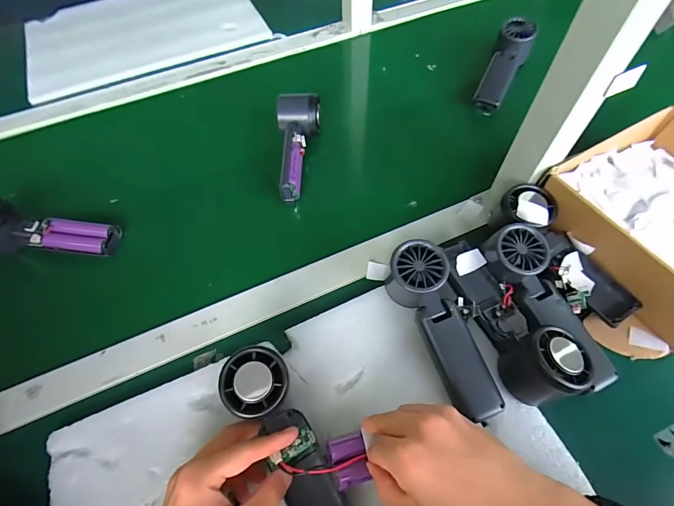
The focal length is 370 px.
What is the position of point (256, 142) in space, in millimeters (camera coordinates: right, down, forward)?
(-161, -220, 733)

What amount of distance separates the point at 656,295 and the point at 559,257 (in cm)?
8.5

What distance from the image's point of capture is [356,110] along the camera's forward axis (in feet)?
2.599

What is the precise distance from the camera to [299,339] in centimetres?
36.7

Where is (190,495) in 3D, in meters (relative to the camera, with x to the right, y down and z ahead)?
(-0.097, 0.160, 0.243)

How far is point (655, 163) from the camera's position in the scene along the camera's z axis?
43.1 centimetres

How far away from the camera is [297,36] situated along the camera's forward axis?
64.9 cm

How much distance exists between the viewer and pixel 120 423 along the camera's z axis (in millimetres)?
330

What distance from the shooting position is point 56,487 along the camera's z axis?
30.7cm

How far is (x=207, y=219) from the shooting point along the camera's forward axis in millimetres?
744

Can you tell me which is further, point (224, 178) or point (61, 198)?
point (224, 178)

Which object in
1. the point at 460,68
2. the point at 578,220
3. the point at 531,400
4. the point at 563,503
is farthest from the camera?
the point at 460,68

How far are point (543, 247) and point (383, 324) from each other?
17.4cm

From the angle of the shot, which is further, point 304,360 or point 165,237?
point 165,237

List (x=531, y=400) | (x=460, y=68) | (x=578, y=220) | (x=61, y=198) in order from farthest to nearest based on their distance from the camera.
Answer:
(x=460, y=68) → (x=61, y=198) → (x=578, y=220) → (x=531, y=400)

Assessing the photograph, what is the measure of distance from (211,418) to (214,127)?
0.525 metres

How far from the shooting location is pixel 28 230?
0.422m

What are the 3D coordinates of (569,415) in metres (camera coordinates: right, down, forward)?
(0.205, 0.143, 0.325)

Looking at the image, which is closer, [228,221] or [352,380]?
[352,380]

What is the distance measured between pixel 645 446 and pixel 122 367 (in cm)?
48.9

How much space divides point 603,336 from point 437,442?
0.253 metres

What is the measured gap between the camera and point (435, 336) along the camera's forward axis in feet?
1.097

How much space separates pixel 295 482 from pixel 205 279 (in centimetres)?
55.3
